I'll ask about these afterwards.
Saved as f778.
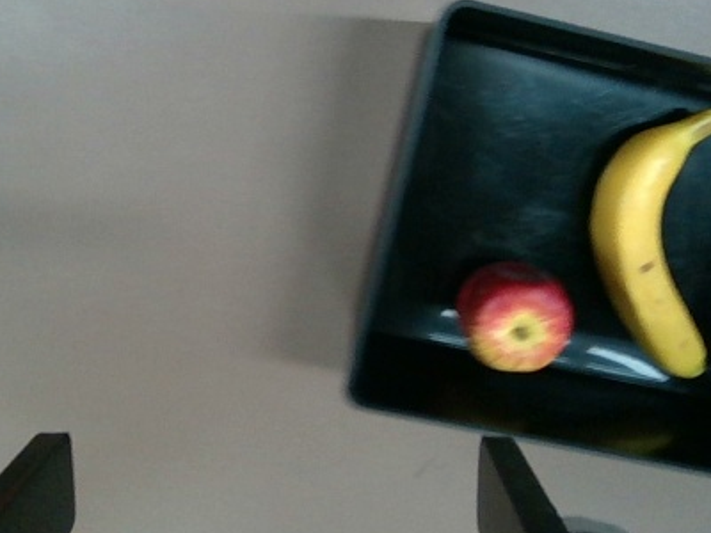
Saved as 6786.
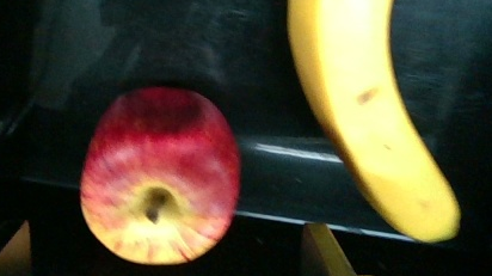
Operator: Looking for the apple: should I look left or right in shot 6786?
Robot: left
